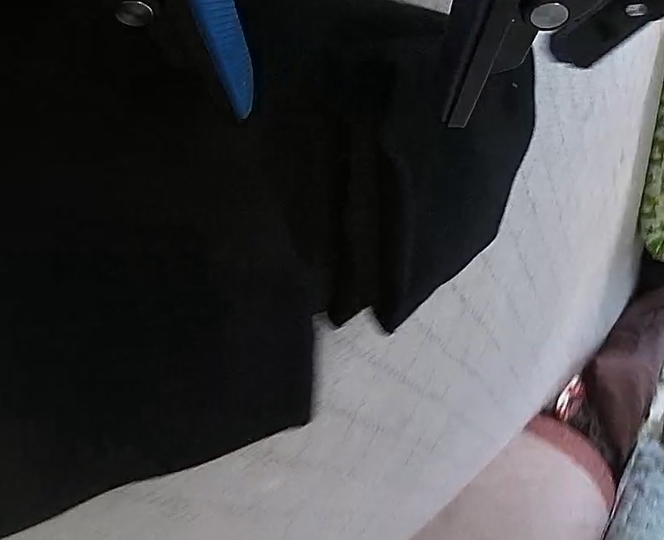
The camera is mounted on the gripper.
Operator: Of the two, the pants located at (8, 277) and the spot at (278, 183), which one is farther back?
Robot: The spot at (278, 183)
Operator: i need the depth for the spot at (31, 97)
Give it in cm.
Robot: Approximately 10.2 cm
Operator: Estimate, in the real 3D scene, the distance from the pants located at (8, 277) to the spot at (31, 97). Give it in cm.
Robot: Approximately 4.6 cm
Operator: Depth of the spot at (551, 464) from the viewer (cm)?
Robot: Approximately 61.9 cm
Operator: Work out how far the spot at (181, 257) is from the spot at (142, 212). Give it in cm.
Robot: Approximately 1.9 cm
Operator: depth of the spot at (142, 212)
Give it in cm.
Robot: Approximately 13.6 cm
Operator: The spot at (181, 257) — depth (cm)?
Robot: Approximately 14.8 cm
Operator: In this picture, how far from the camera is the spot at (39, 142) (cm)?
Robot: Approximately 10.8 cm
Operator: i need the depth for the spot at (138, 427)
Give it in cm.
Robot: Approximately 15.2 cm
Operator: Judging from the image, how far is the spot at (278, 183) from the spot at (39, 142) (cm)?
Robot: Approximately 8.0 cm
